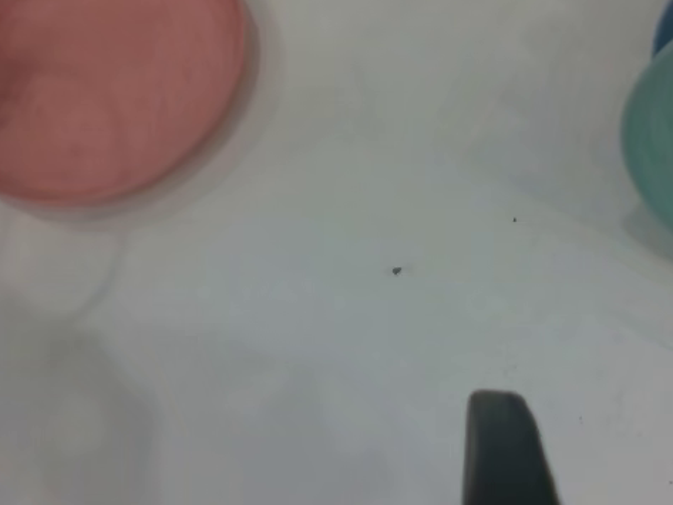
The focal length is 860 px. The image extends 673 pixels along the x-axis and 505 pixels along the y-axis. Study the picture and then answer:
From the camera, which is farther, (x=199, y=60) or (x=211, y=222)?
(x=199, y=60)

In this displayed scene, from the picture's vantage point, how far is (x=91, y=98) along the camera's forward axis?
54.9 cm

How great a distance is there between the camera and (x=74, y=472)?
44.7 centimetres

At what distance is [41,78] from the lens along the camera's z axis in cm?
56.6

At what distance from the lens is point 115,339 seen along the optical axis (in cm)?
47.4

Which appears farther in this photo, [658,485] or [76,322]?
[76,322]

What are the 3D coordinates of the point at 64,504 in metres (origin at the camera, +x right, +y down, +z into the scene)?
(-0.137, 0.127, 0.440)

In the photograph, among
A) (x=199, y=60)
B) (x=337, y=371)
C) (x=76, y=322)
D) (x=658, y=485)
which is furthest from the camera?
(x=199, y=60)

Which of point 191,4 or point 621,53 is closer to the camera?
point 621,53

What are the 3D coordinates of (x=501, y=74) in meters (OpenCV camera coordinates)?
(0.093, -0.101, 0.490)

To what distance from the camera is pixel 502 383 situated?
41.5cm

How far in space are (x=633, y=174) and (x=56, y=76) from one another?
373 mm

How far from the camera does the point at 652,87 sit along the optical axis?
322mm

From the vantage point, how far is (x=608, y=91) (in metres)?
0.469

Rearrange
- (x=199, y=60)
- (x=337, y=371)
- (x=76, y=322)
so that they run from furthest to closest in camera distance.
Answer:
(x=199, y=60) > (x=76, y=322) > (x=337, y=371)

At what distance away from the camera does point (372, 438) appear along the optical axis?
0.418m

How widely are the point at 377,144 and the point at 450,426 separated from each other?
6.53 inches

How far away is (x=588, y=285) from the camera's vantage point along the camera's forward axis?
0.426 m

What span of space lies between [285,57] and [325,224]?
0.401ft

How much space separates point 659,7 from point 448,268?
19.2cm

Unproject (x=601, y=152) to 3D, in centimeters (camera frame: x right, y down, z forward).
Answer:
(13.8, -5.2, 45.5)

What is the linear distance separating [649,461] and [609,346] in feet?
0.179

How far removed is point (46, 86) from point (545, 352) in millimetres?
359
